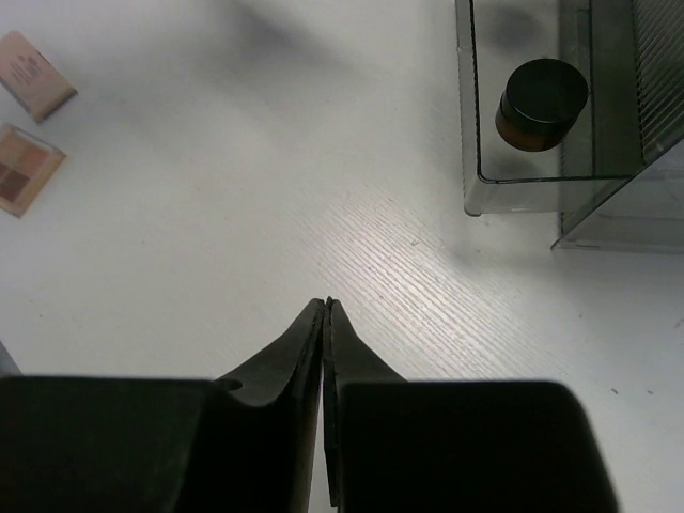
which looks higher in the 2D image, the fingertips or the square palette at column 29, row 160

The square palette at column 29, row 160.

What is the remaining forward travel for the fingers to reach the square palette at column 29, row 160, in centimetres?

Approximately 22.7 centimetres.

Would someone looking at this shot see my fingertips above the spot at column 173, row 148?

No.

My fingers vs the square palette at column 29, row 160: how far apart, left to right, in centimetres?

Left by 28.1 centimetres.

